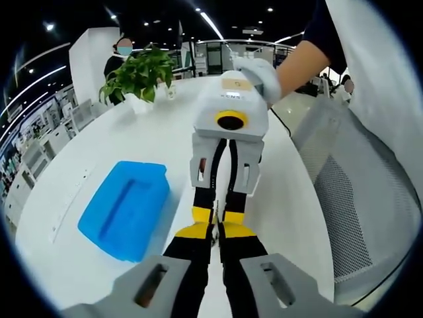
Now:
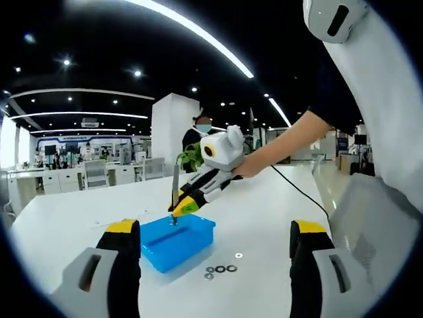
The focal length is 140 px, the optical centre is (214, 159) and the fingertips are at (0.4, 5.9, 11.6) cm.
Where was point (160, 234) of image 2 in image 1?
[110, 207]
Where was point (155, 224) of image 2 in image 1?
[101, 193]
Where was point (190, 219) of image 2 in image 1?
[130, 168]
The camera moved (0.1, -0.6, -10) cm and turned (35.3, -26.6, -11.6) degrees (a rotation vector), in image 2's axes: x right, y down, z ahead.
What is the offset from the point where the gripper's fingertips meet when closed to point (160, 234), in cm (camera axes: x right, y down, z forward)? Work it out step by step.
Same point in image 1: (110, 207)
Lens distortion: too large to triangulate
Depth: about 29.7 cm
Right of the camera: about -13.4 cm
Down from the camera: about 19.0 cm
From the fingertips = (right, down, depth) - fingertips = (-13.4, 19.0, 29.7) - (0.4, 5.9, 11.6) = (-13.8, 13.1, 18.1) cm
Between the fingers? no
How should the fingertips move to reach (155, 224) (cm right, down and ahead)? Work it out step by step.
Same point in image 1: (101, 193)
Lens distortion: too large to triangulate
Depth: about 29.4 cm
Right of the camera: about -14.3 cm
Down from the camera: about 15.8 cm
From the fingertips = (right, down, depth) - fingertips = (-14.3, 15.8, 29.4) - (0.4, 5.9, 11.6) = (-14.7, 9.9, 17.8) cm
Between the fingers? no
